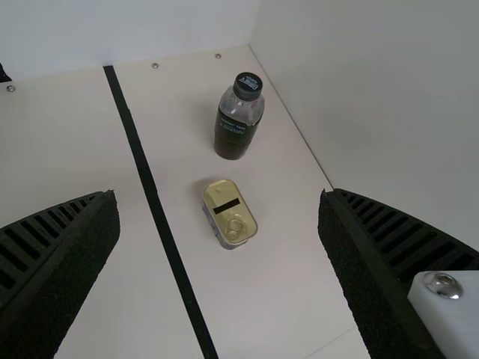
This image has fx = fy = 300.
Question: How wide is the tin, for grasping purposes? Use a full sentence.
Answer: Measured across, the tin comes to 60 mm.

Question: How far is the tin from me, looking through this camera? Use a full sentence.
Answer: Looking through the camera, the tin is about 442 mm away.

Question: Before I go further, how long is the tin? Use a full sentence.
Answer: The object referred to as the tin is roughly 103 mm long.

